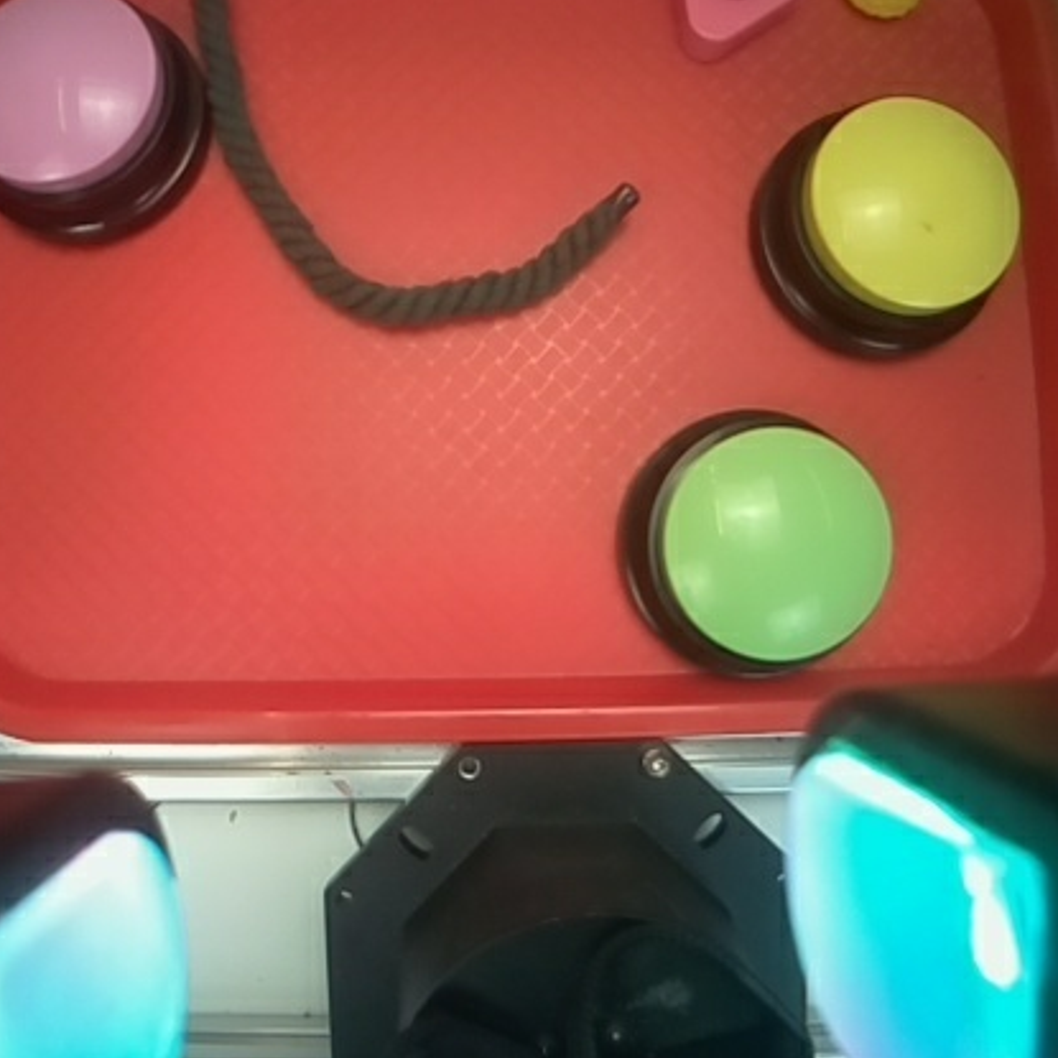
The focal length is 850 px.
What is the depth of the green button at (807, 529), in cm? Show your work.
Physical span ≈ 7.0 cm
Edge pixels: (674, 596), (880, 493)
Span in the image = √((880 - 674)² + (596 - 493)²) = 230 px
Distance from the camera = focal length · physical span / span in the image = 850 · 7.0 / 230 = 25.9 cm
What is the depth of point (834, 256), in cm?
25.6
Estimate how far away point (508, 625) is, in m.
0.283
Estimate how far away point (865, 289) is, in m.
0.258
